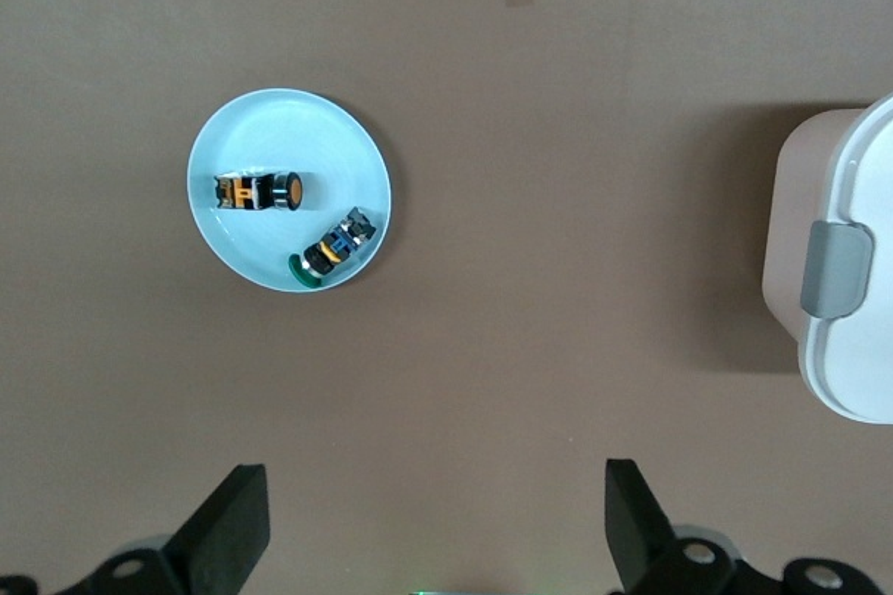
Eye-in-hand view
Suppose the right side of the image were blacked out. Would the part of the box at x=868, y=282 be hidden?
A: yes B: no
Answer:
A
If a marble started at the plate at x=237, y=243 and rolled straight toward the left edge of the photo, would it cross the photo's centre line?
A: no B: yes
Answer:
A
